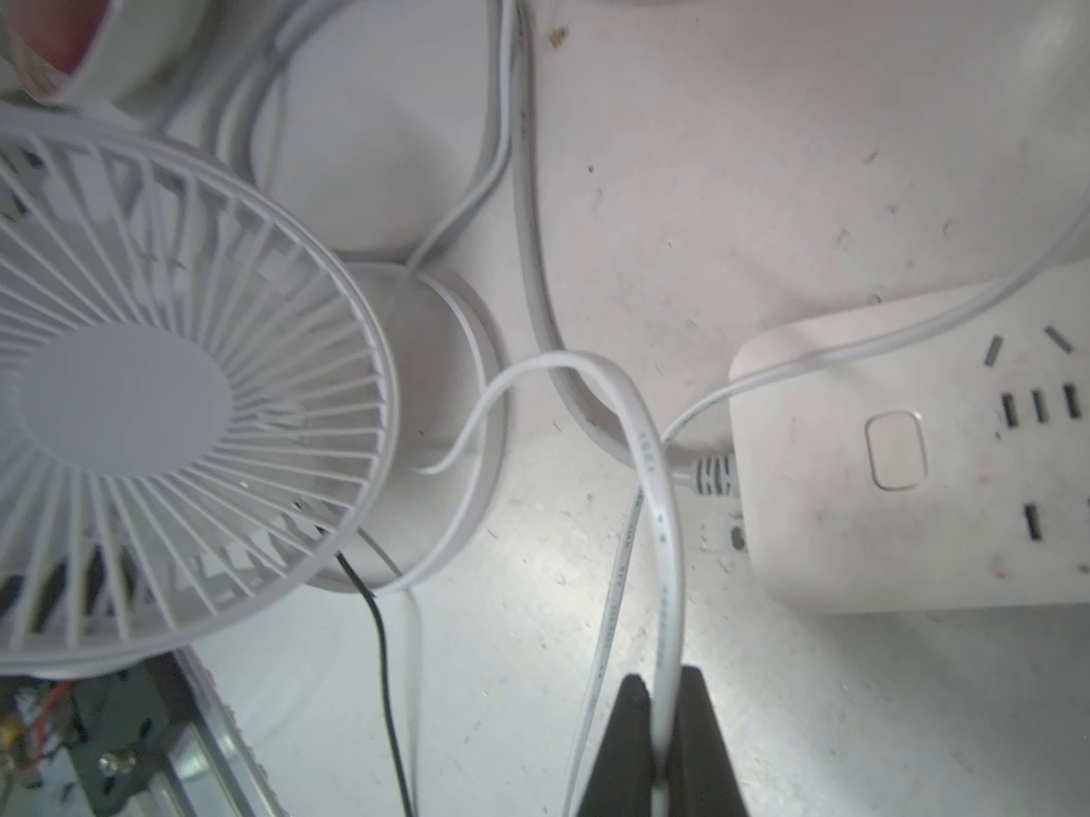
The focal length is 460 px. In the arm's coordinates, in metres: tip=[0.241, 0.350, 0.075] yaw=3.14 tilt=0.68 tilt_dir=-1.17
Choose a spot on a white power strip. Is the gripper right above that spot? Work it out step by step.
White power strip: pixel (963, 460)
Spot straight below the gripper: (676, 611)
Gap right in the image ≈ 0.074 m
Gap up in the image ≈ 0.044 m
Image right, in the arm's axes = (cos(yaw), sin(yaw)) = (cos(3.14), sin(3.14)) = (-1.000, 0.002)
Image up, in the arm's axes = (-sin(yaw), cos(yaw)) = (-0.002, -1.000)
Move = gap right · image right + gap up · image up = 0.074 · (-1.000, 0.002) + 0.044 · (-0.002, -1.000) = (-0.074, -0.044) m
Target = tip + move = (0.241, 0.350) + (-0.074, -0.044) = (0.167, 0.306) m
Distance to move = √((-0.074)² + (-0.044)²) = 0.086 m
Lined up (within 0.02 m)? 0.086 ≥ 0.02, so no
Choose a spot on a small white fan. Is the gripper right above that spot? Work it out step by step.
Small white fan: pixel (122, 397)
Spot straight below the gripper: (676, 611)
Gap right in the image ≈ -0.136 m
Gap up in the image ≈ 0.059 m
Image right, in the arm's axes = (cos(yaw), sin(yaw)) = (cos(3.14), sin(3.14)) = (-1.000, 0.002)
Image up, in the arm's axes = (-sin(yaw), cos(yaw)) = (-0.002, -1.000)
Move = gap right · image right + gap up · image up = -0.136 · (-1.000, 0.002) + 0.059 · (-0.002, -1.000) = (0.136, -0.059) m
Target = tip + move = (0.241, 0.350) + (0.136, -0.059) = (0.377, 0.291) m
Distance to move = √(0.136² + (-0.059)²) = 0.148 m
Lined up (within 0.02 m)? 0.148 ≥ 0.02, so no
